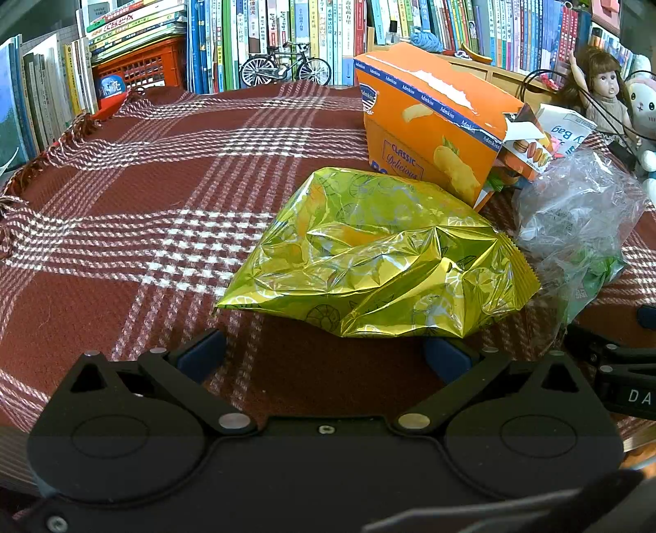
**So how much further back is the orange chip box near (431, 127) than the point at (151, 468), then? Answer in a sentence.**
The orange chip box near (431, 127) is more remote from the camera than the point at (151, 468) by 14.8 cm.

**Please determine whether the small model bicycle near (284, 68) is closer to the camera than the point at (193, 205).**
No.

**Give the 3D distance separating the crumpled gold-green foil snack bag near (381, 262) and the small model bicycle near (284, 68). Answer in a sentence.**
The small model bicycle near (284, 68) lies at a distance from the crumpled gold-green foil snack bag near (381, 262) of about 53.6 cm.

**Range to the crumpled gold-green foil snack bag near (381, 262)? Answer in a sentence.**
From the lens, the crumpled gold-green foil snack bag near (381, 262) is about 13.2 cm away.

